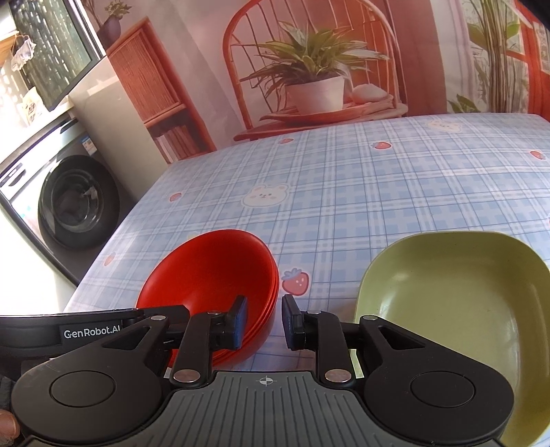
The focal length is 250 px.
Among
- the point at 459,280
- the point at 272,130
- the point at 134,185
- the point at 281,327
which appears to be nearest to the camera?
the point at 459,280

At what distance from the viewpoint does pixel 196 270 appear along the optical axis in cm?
19.9

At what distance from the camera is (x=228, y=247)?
18.9 cm

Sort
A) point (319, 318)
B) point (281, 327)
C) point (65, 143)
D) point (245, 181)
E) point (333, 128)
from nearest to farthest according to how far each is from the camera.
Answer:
point (319, 318) → point (281, 327) → point (245, 181) → point (333, 128) → point (65, 143)

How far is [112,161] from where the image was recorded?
124.6 centimetres

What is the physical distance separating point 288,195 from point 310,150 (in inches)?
4.77

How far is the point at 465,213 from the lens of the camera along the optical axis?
0.657 feet

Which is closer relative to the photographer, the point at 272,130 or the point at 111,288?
the point at 111,288

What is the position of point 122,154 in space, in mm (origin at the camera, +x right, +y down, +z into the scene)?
(-769, -471, 1205)

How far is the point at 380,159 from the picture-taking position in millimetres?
313

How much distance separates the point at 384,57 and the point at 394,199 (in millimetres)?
433

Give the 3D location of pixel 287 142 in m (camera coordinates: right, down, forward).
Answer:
(0.046, -0.180, 0.449)

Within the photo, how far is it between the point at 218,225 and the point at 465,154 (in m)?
0.36

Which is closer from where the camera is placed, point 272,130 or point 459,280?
point 459,280

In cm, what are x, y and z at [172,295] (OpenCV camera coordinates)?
(-7.2, 4.5, 19.4)

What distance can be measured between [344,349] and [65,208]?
4.667ft

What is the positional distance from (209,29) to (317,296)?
63.1 cm

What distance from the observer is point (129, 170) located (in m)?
1.29

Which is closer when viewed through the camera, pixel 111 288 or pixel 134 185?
pixel 111 288

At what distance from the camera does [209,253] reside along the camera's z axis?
0.20 m

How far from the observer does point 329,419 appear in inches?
1.64

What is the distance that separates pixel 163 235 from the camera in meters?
0.37

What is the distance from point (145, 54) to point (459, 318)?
32.22 inches
